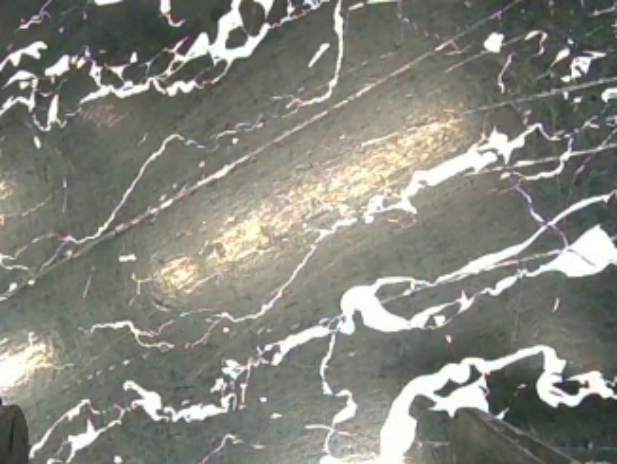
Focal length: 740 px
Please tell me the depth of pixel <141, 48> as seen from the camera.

approximately 32.8 centimetres

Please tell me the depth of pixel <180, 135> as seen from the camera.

approximately 31.4 centimetres

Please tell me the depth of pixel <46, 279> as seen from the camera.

approximately 33.1 centimetres

